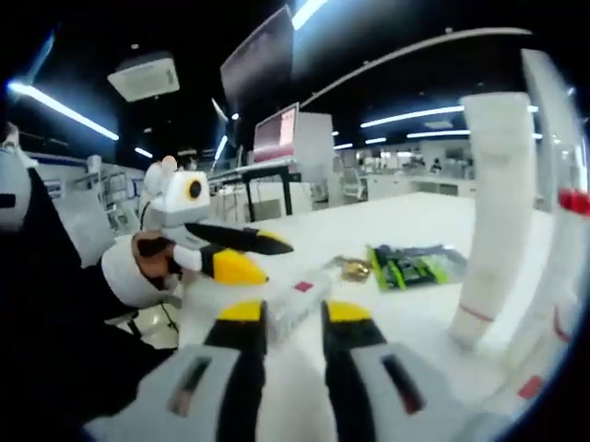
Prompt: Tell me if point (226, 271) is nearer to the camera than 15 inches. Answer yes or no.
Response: yes

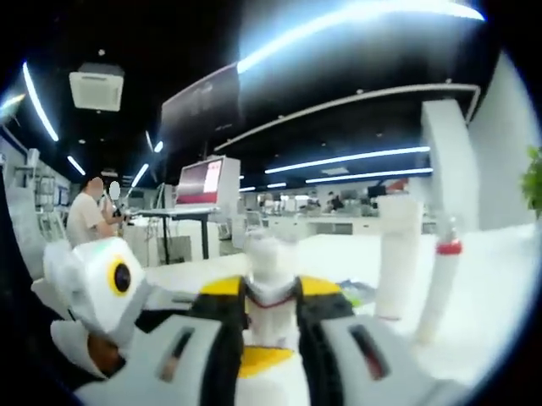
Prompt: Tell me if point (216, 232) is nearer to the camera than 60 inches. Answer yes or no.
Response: no

